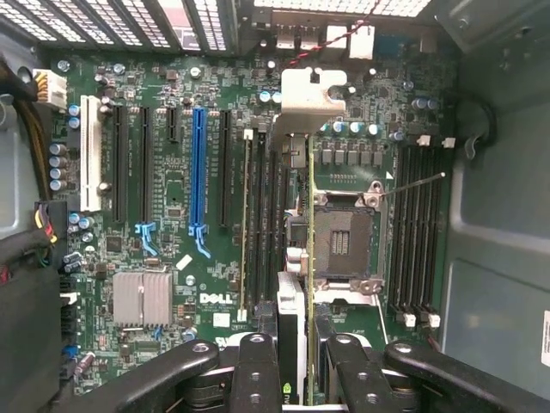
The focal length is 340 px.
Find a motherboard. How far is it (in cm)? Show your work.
Position in the image: (184, 225)
Endpoints: (70, 223), (446, 204)
Span in the image = √((446 − 70)² + (223 − 204)²) = 376 px
Real span ≈ 30.3 cm
Distance = focal length × real span / span in the image = 340 × 30.3 / 376 = 27.4 cm
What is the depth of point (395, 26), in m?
0.243
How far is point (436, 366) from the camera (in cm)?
9.0
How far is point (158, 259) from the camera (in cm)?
27.2
